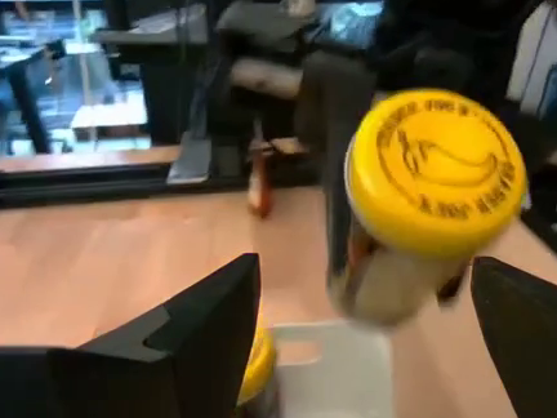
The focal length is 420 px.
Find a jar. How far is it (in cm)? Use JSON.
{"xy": [433, 165], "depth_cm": 10.9}
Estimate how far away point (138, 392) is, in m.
0.051
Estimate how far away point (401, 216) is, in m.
0.102
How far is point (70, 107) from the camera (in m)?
3.010
